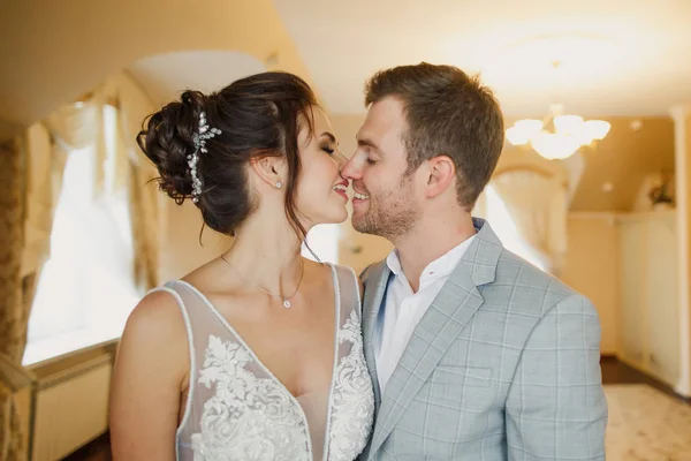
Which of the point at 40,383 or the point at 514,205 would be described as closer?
the point at 40,383

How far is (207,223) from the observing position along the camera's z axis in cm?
173

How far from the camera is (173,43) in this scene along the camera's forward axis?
2.90 metres

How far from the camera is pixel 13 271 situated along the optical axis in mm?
2236

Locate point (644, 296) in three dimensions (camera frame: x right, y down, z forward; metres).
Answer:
(3.68, 0.82, 7.30)

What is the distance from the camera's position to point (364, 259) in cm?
770

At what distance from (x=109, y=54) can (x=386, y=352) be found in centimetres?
167

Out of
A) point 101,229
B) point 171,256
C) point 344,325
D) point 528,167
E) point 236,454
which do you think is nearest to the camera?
point 236,454

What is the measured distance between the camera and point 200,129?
5.26 feet

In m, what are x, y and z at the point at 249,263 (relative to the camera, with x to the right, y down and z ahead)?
(-0.27, 0.09, 1.67)

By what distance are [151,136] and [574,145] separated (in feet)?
11.9

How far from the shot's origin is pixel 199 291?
1550 millimetres

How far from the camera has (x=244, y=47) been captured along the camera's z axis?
11.3 feet

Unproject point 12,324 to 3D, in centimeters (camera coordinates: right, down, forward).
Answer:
(-127, 36, 225)

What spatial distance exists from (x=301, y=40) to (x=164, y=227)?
68.4 inches

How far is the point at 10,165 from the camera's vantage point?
223cm

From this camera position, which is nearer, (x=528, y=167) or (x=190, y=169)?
(x=190, y=169)

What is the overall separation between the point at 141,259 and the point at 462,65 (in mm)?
2973

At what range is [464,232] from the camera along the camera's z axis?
5.65 feet

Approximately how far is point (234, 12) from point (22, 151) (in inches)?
51.0

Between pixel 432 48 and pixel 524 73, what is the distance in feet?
3.38

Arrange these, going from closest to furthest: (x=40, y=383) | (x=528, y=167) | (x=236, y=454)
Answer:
(x=236, y=454) → (x=40, y=383) → (x=528, y=167)

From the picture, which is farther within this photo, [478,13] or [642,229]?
[642,229]
